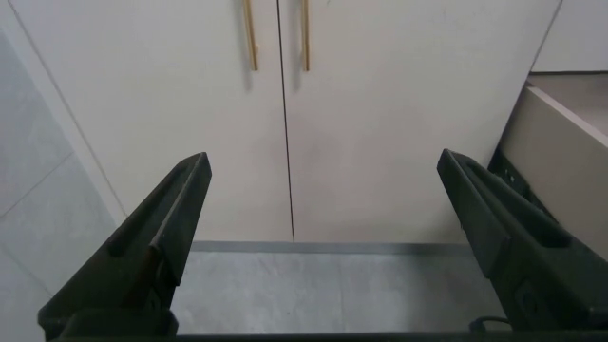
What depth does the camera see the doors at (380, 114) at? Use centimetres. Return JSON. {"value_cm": 54.4}
